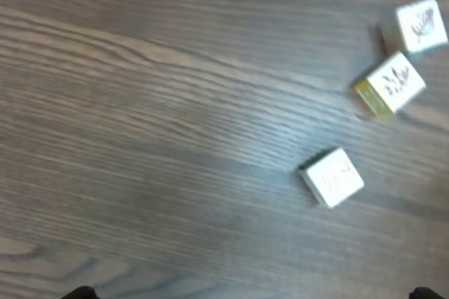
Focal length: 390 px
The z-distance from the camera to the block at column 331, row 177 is 10in.
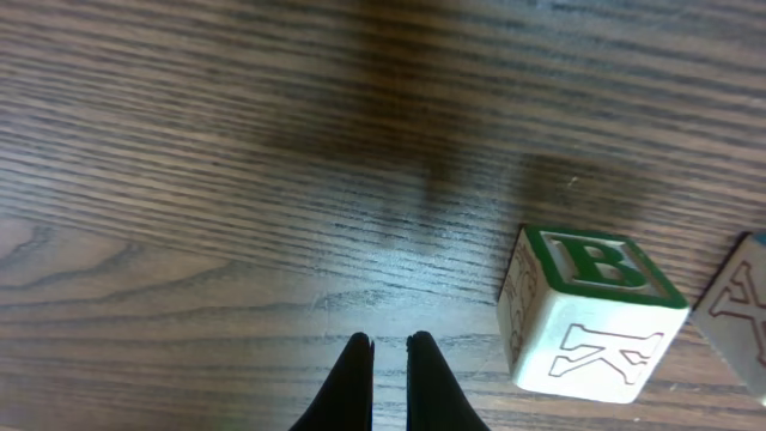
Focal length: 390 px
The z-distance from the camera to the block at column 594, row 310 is 3in.
